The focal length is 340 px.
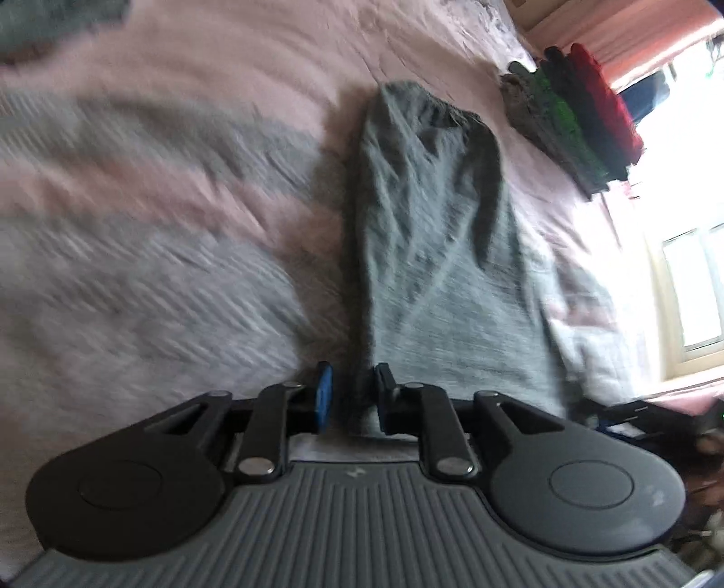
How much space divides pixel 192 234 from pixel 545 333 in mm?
314

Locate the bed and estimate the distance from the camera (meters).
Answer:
(180, 135), 0.161 meters

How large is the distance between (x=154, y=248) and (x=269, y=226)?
6.2 centimetres

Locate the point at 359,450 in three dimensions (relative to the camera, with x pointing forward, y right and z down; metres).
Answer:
(0.153, 0.003, 0.078)

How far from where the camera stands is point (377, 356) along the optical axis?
167 millimetres

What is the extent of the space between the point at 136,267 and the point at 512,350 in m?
0.26

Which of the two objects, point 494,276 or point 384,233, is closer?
point 384,233

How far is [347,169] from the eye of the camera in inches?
8.79

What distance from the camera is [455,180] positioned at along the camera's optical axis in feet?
0.95

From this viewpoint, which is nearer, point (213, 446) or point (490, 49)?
point (213, 446)

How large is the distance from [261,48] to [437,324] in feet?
0.88

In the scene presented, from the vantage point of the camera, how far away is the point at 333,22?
0.32 metres

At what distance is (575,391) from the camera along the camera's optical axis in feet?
0.98

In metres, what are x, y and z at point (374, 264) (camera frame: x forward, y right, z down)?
(0.192, 0.012, -0.015)

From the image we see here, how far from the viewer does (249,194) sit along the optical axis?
172mm

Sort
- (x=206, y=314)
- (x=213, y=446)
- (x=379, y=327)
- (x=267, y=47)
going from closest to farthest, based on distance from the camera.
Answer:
1. (x=213, y=446)
2. (x=206, y=314)
3. (x=379, y=327)
4. (x=267, y=47)

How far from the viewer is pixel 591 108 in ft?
1.54

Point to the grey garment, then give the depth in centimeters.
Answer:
[434,253], 23.0 centimeters

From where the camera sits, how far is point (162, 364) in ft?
0.38
